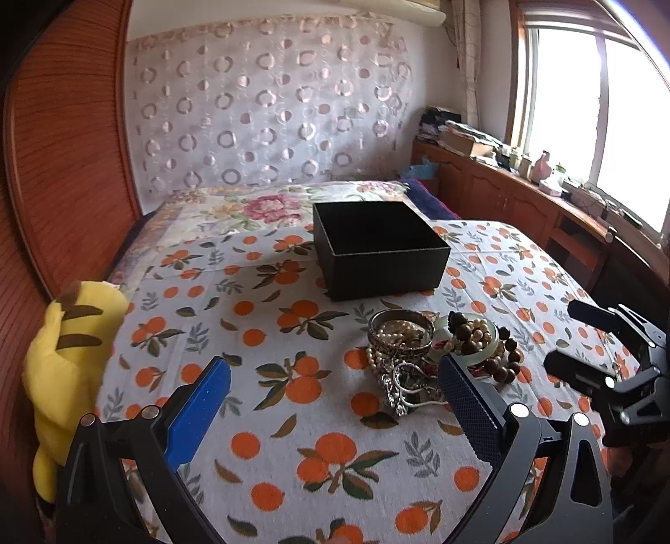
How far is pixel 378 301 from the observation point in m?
0.265

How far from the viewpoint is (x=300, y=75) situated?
1.459 meters

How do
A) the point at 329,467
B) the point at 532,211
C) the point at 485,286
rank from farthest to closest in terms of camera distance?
1. the point at 532,211
2. the point at 485,286
3. the point at 329,467

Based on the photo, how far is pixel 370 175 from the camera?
2.103 m

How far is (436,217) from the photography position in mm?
1127

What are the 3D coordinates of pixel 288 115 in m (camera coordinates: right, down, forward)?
(-0.355, -1.310, 1.656)

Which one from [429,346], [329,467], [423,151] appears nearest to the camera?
[329,467]

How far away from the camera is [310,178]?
2038mm

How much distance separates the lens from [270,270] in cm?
30.0

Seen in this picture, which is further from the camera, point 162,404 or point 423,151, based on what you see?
point 423,151

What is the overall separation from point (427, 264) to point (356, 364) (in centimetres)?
12.5

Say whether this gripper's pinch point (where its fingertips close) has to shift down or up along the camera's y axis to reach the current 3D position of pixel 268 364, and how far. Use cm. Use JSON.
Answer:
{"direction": "down", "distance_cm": 3.1}

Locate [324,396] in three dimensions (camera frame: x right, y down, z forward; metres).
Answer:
(-0.008, 0.084, 0.182)

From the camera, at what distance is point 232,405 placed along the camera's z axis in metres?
0.170

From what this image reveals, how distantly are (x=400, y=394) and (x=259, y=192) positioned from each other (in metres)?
1.296

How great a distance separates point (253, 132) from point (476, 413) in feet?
6.945

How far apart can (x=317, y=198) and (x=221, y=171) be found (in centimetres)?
113.2

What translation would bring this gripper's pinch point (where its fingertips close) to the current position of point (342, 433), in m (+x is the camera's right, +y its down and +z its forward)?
(0.006, 0.069, 0.029)

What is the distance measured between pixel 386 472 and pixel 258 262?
26.7 cm

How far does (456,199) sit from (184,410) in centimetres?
198.6

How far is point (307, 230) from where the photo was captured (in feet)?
1.237

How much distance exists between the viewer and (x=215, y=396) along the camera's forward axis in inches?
3.57

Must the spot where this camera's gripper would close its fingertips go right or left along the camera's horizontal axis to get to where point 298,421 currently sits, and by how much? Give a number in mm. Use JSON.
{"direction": "left", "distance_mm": 26}

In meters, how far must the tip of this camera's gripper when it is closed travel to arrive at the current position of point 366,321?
0.117

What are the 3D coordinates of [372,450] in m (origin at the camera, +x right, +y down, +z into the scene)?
(0.026, 0.114, 0.149)

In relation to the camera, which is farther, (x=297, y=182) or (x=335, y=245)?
(x=297, y=182)

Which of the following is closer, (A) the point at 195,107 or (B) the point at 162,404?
(B) the point at 162,404
